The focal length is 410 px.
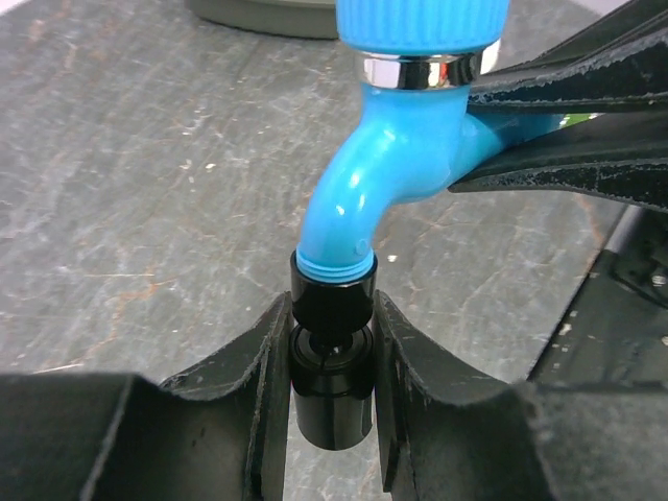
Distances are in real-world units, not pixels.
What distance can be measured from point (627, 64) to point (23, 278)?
436 mm

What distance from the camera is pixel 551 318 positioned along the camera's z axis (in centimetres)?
35.9

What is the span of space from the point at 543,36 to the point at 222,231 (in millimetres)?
462

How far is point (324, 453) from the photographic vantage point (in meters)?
0.301

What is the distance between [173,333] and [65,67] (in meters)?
0.345

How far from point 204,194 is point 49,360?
189 millimetres

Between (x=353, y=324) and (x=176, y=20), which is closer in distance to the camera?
(x=353, y=324)

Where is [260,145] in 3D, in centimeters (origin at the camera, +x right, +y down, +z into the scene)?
(-8.2, -11.0, 42.2)

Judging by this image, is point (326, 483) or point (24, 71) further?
point (24, 71)

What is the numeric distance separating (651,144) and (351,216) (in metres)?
0.064

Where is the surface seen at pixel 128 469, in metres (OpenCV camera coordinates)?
(-0.017, 0.017, 0.032)

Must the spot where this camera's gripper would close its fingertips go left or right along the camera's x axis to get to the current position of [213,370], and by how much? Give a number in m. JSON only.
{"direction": "left", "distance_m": 0.023}

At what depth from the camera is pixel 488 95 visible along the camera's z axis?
105 mm

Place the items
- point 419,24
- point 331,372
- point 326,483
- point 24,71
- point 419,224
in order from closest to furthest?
point 419,24 → point 331,372 → point 326,483 → point 419,224 → point 24,71

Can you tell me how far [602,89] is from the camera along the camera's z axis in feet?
0.276

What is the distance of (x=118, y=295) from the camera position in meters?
0.351

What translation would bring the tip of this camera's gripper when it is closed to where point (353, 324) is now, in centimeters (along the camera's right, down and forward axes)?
(0.5, 0.1, -3.9)

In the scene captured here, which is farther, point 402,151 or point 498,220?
point 498,220

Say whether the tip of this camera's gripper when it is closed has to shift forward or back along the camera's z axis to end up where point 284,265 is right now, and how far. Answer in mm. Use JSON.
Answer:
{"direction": "forward", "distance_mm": 220}

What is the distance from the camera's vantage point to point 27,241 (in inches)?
14.49

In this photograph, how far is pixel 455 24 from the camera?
0.078m

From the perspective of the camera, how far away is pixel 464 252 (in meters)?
0.382

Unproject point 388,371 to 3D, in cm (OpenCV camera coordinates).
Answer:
(1.0, 2.3, 8.0)

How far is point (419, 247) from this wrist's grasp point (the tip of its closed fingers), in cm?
24.6

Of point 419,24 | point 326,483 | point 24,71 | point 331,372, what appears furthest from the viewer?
point 24,71

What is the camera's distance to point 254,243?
0.377m

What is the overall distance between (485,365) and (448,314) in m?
0.051
